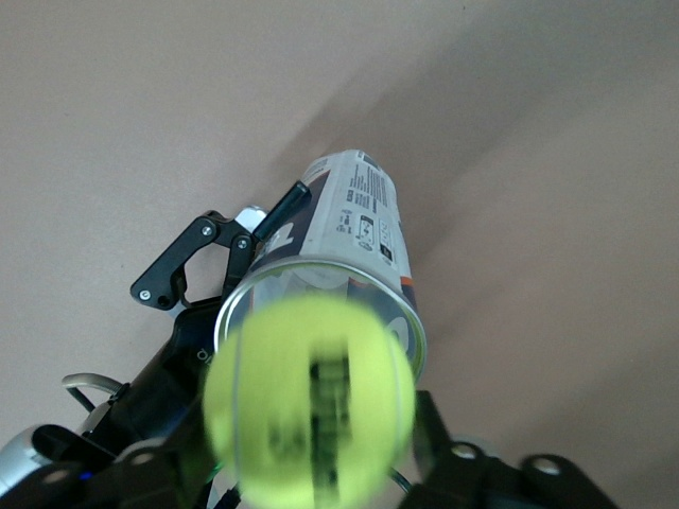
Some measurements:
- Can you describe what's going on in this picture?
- A bright yellow-green tennis ball is close to the camera, in front of the open end of a clear container with a printed label. A black mechanical gripper with metal bolts reaches around the container, and more dark gripper parts show along the bottom edge. Behind everything is a plain, pale greyish surface with soft shadows.
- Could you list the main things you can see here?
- A tennis ball, a labelled tube-shaped container, black robotic gripper parts and a plain pale surface.
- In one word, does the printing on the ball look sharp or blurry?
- Blurry
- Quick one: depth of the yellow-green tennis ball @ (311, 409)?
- About 10.9 cm from the camera.
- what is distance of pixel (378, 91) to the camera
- Approximately 29.8 cm.
